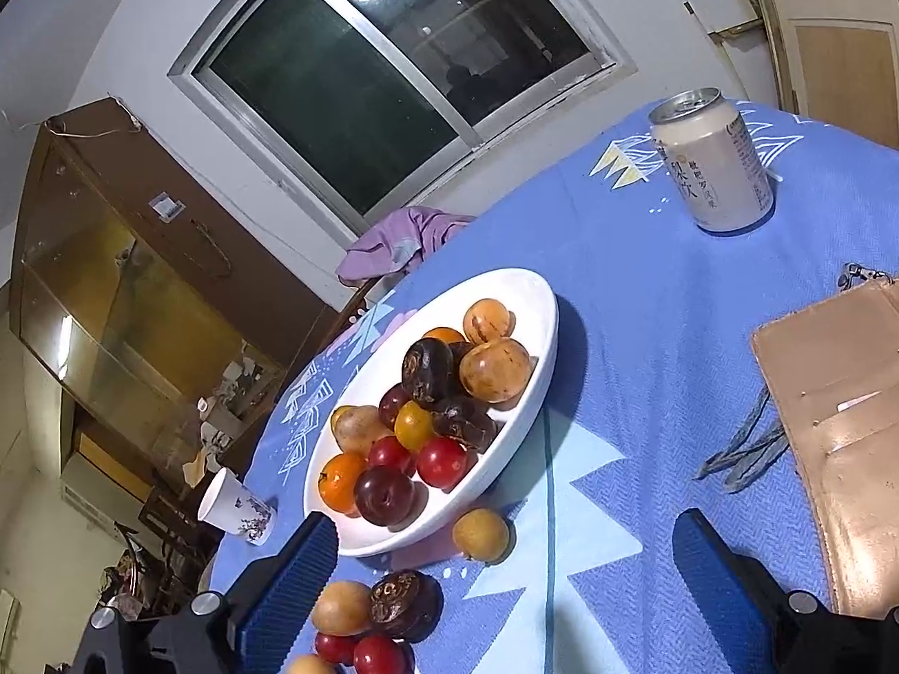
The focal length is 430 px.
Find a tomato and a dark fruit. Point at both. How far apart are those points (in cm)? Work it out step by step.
Tomato: pixel (441, 465), depth: about 24.3 cm
Dark fruit: pixel (384, 490), depth: about 24.8 cm
Difference in the image plane: about 4.1 cm
Depth difference = 24.8 - 24.3 = 0.5 cm
Total distance = sqrt(difference in the image plane^2 + depth difference^2) = sqrt(4.1^2 + 0.5^2) = 4.1 cm
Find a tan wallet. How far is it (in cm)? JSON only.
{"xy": [842, 353], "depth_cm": 14.3}
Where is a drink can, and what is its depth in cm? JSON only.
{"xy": [701, 135], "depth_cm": 19.7}
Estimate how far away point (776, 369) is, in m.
0.165
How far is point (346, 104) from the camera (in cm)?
115.8
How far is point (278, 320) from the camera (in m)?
1.285
